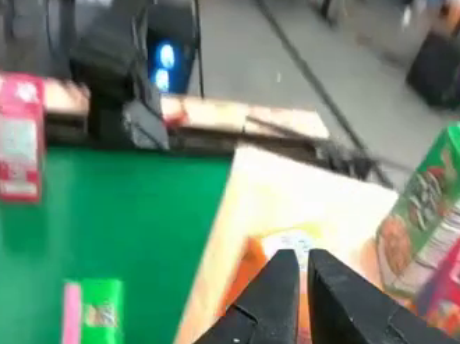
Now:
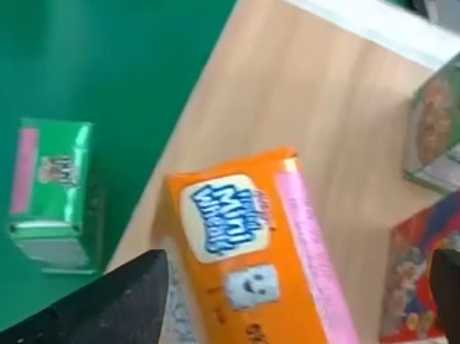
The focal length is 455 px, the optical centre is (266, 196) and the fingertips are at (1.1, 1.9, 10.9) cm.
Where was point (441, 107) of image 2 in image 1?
[399, 232]
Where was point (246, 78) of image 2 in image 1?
[247, 232]
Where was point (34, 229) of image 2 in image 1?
out of view
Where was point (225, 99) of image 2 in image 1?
[234, 248]
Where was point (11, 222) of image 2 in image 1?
out of view
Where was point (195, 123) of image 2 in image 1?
[214, 265]
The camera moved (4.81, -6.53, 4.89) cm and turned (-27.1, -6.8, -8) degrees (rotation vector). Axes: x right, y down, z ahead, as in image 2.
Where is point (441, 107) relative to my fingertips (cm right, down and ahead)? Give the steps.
Match in image 1: (399, 232)
Lens distortion: small
With the camera's turn undone = (399, 232) rotated by (27.1, 6.8, 8) degrees = (482, 29)
Disparity in y = 29 − 107 = -78 px
Pixels from centre = 29 − 196 = -167 px
Depth = (focal length × move down − pixels from centre × move ahead) / disparity = (455 × (-6.53) − (-167) × 4.89) / (-78) = (-2971.15 − (-816.63)) / (-78) = -2154.52 / (-78) = 27.6 cm
Right of the camera = (x − centre x) × depth / focal length = (441 − 266) × 27.6 / 455 = 10.6 cm
Down from the camera = (y − centre y) × depth / focal length = (107 − 196) × 27.6 / 455 = -5.4 cm
From the fingertips = (right, down, depth) − fingertips = (10.6, -5.4, 27.6) − (1.1, 1.9, 10.9) = (9.5, -7.3, 16.7) cm
Would the fingertips close on that exact spot? no
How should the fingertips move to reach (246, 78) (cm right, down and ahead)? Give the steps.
Match in image 1: (247, 232)
Lens distortion: small
With the camera's turn undone = (247, 232) rotated by (27.1, 6.8, 8) degrees = (314, 8)
Disparity in y = 8 − 78 = -70 px
Pixels from centre = 8 − 196 = -188 px
Depth = (focal length × move down − pixels from centre × move ahead) / disparity = (455 × (-6.53) − (-188) × 4.89) / (-70) = (-2971.15 − (-919.32)) / (-70) = -2051.83 / (-70) = 29.3 cm
Right of the camera = (x − centre x) × depth / focal length = (246 − 266) × 29.3 / 455 = -1.3 cm
Down from the camera = (y − centre y) × depth / focal length = (78 − 196) × 29.3 / 455 = -7.6 cm
From the fingertips = (right, down, depth) − fingertips = (-1.3, -7.6, 29.3) − (1.1, 1.9, 10.9) = (-2.4, -9.5, 18.4) cm
Would the fingertips close on that exact spot? no
